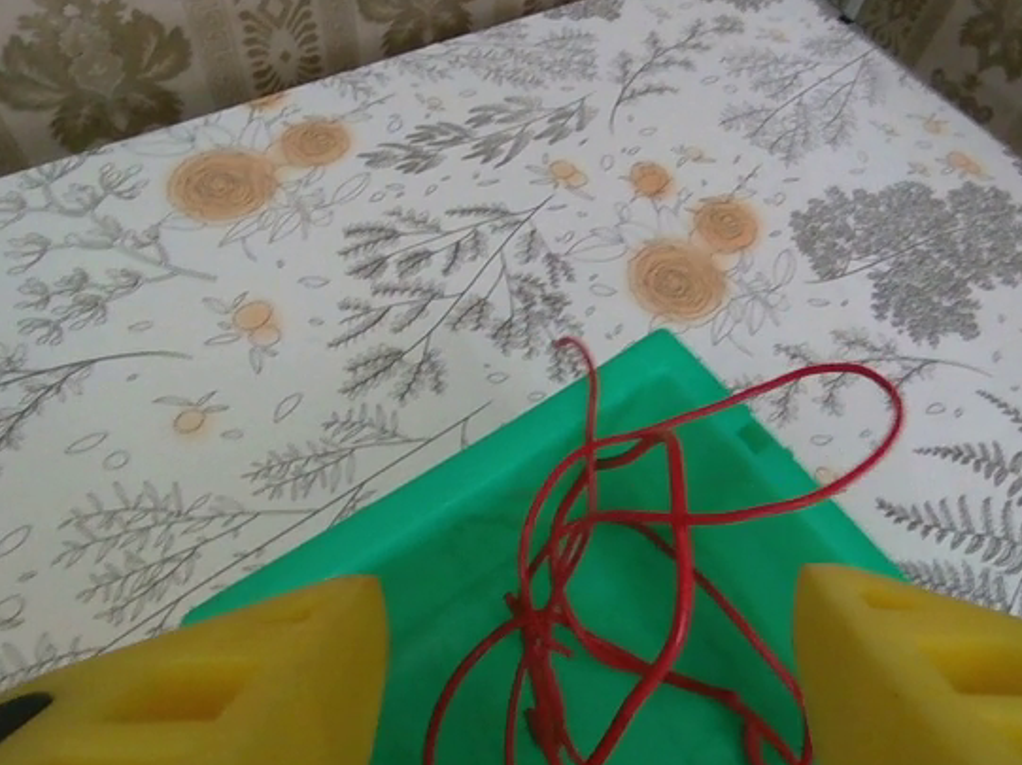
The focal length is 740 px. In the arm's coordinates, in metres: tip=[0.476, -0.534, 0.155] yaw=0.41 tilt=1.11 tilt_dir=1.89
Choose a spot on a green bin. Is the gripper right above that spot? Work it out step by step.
Green bin: at (454, 488)
Spot straight below the gripper: (509, 745)
Gap right in the picture: about -0.018 m
Gap up in the picture: about 0.036 m
Picture right, in the arm's axes = (cos(yaw), sin(yaw)) = (cos(0.41), sin(0.41)) = (0.917, 0.399)
Picture up, in the arm's axes = (-sin(yaw), cos(yaw)) = (-0.399, 0.917)
Move = gap right * picture right + gap up * picture up = -0.018 * (0.917, 0.399) + 0.036 * (-0.399, 0.917) = (-0.031, 0.026) m
Goal = tip + move = (0.476, -0.534) + (-0.031, 0.026) = (0.445, -0.508) m
Length of the move = sqrt((-0.031)^2 + 0.026^2) = 0.040 m
Lined up (within 0.02 m)? 0.040 >= 0.02, so no
